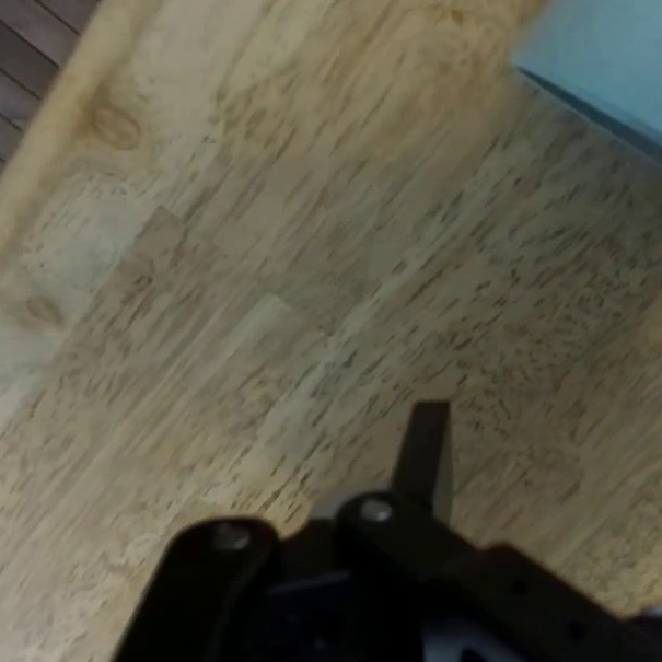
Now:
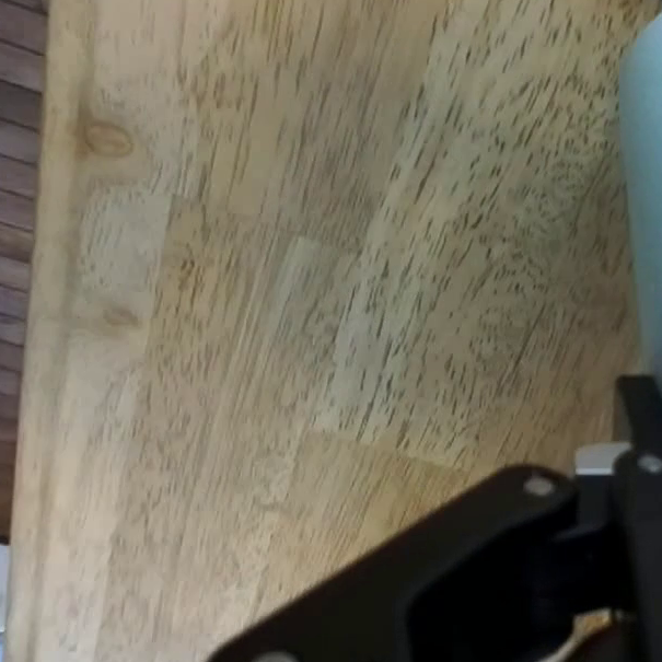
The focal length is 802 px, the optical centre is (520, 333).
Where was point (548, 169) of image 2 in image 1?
[554, 318]
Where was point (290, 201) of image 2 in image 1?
[279, 257]
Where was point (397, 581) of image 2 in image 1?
on the gripper
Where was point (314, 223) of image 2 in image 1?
[295, 287]
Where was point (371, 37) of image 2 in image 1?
[429, 130]
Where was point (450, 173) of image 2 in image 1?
[454, 287]
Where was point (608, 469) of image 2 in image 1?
on the gripper
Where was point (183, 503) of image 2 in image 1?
[20, 532]
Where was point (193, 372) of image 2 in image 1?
[97, 394]
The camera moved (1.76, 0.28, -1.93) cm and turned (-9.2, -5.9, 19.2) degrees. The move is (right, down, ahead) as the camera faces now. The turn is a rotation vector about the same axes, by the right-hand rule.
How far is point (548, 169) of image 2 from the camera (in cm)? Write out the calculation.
In image 1: (554, 318)
Lens distortion: small
Without the rotation = (554, 318) rotated by (9.2, 5.9, -19.2) degrees = (608, 165)
Disparity in x = 608 - 548 = 60 px
Pixels from centre = 608 - 520 = 88 px
Depth = (focal length × move right - pixels from centre × move ahead) / disparity = (802 × 1.76 - 88 × (-1.93)) / 60 = (1411.52 - (-169.84)) / 60 = 1581.36 / 60 = 26.4 cm
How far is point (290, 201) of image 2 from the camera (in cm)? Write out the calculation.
In image 1: (279, 257)
Lens distortion: small
Without the rotation = (279, 257) rotated by (9.2, 5.9, -19.2) degrees = (329, 201)
Disparity in x = 329 - 290 = 39 px
Pixels from centre = 329 - 520 = -191 px
Depth = (focal length × move right - pixels from centre × move ahead) / disparity = (802 × 1.76 - (-191) × (-1.93)) / 39 = (1411.52 - 368.63) / 39 = 1042.89 / 39 = 26.7 cm
